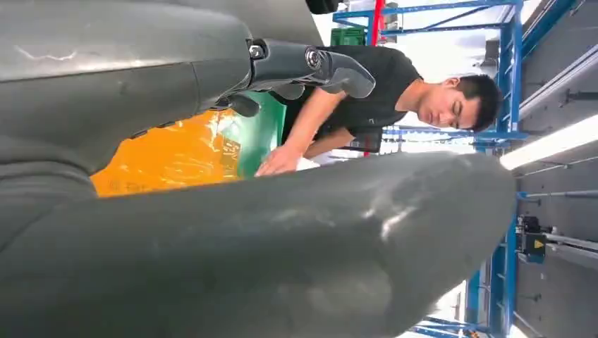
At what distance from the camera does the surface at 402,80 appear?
About 99.7 cm.
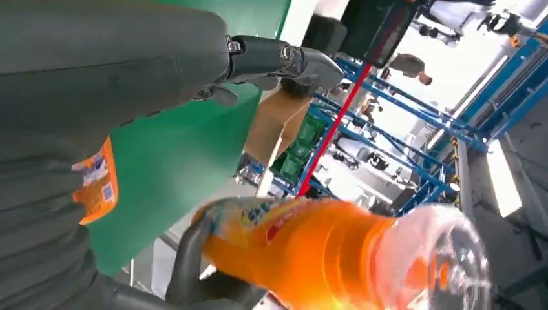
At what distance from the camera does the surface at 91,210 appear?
About 36.9 cm.
